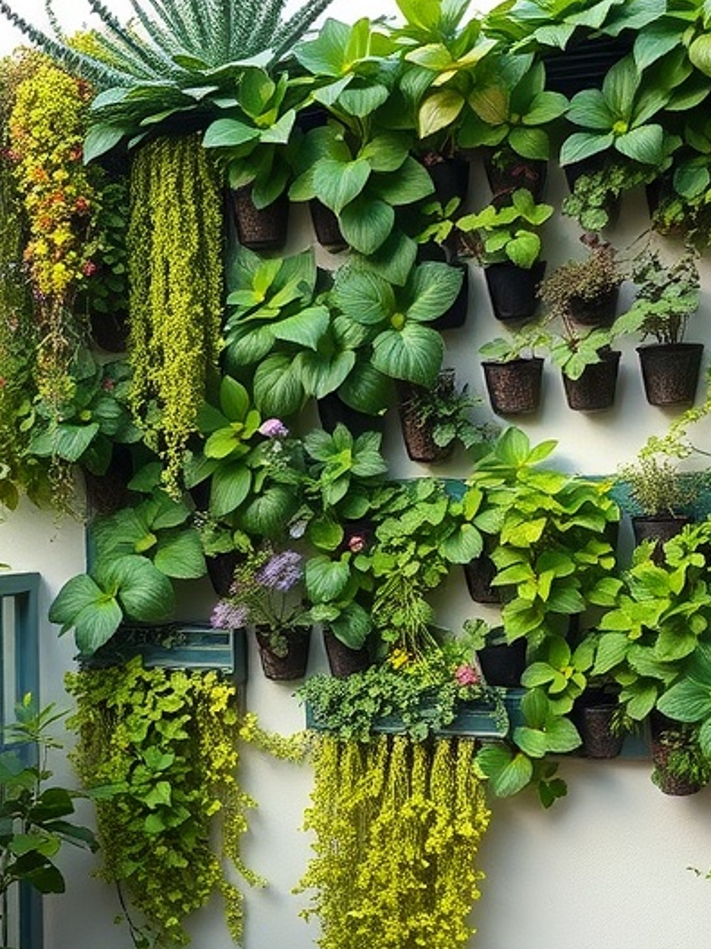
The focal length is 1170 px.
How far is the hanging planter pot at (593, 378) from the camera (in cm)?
217.2
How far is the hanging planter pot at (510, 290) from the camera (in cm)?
221.1
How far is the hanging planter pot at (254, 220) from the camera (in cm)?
234.8
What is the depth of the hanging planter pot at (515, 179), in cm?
218.2
